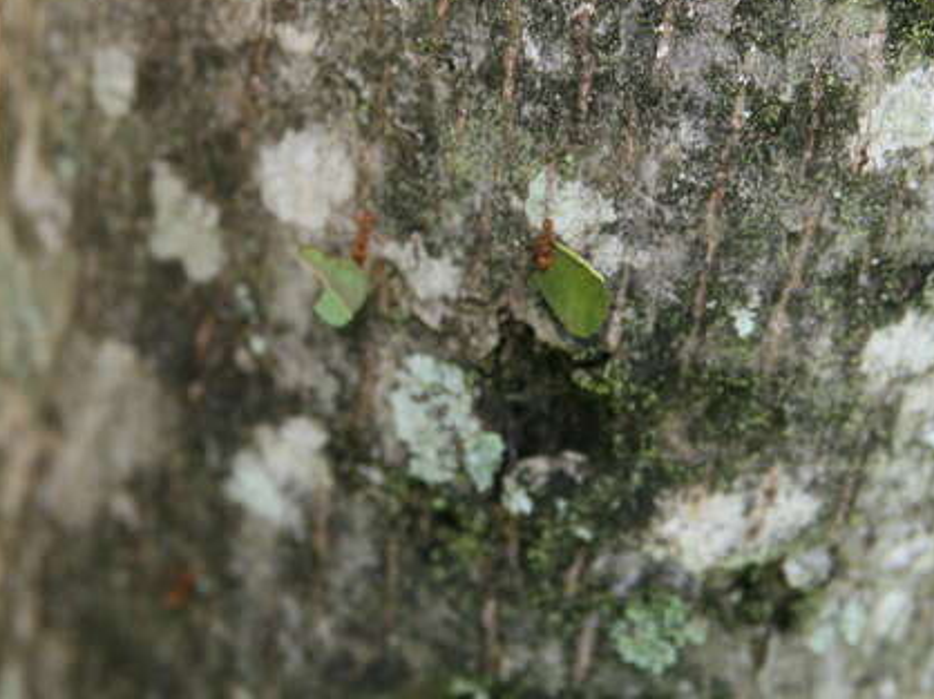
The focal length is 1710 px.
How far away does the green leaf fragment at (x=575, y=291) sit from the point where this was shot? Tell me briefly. Estimated at 9.5 inches.
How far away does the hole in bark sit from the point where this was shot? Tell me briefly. Estimated at 9.9 inches.
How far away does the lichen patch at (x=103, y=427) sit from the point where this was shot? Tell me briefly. Estimated at 10.3 inches.
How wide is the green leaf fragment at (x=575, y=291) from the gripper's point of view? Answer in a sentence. I'd put it at 0.3 inches.
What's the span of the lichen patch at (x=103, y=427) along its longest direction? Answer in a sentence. It's about 1.1 inches long.
